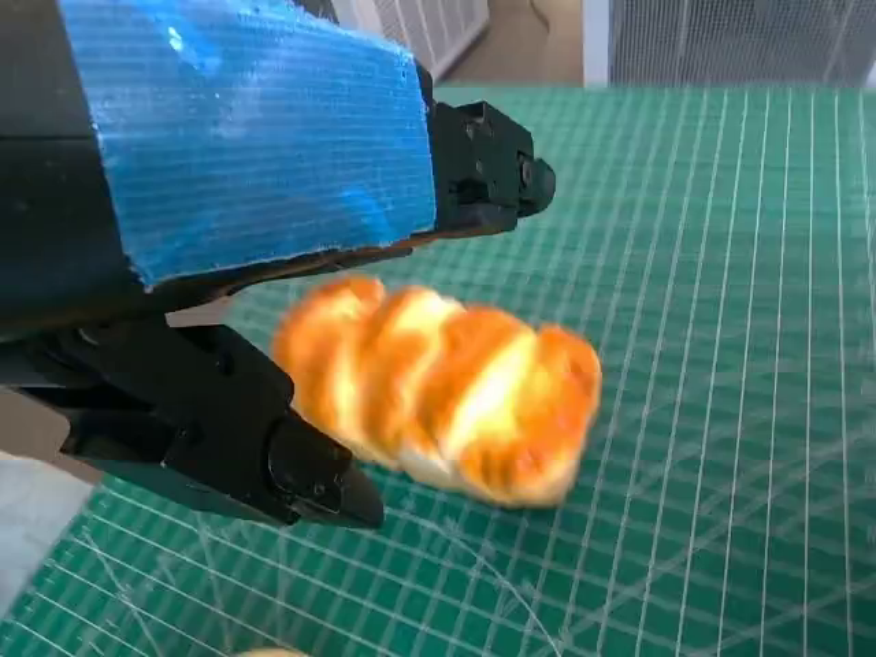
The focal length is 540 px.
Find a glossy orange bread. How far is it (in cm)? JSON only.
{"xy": [445, 390], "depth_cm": 15.5}
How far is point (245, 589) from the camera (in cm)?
17.7
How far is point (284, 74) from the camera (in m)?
0.061
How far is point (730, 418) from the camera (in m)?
0.173
